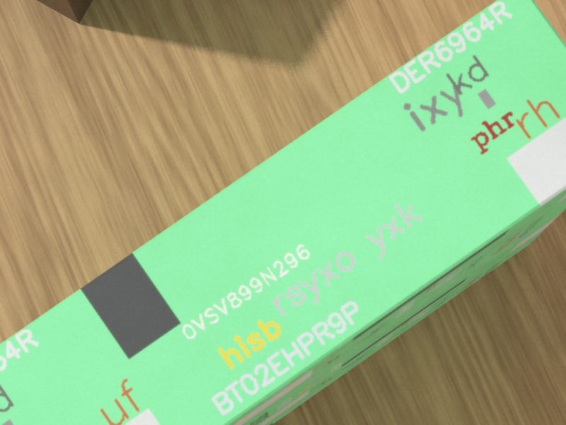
The point at x=61, y=22 sits 92 centimeters from the camera.
The point at x=545, y=187 lies at roughly 62 centimeters from the camera.
The point at x=200, y=318 is at a depth of 62 centimeters.
The direct distance between the point at x=81, y=175 and the point at x=310, y=227 works out to 30 centimeters.
Along the camera's viewing axis, the point at x=337, y=40 is 91 centimeters out.
The estimated depth of the point at x=310, y=227 from the camera is 62 centimeters.
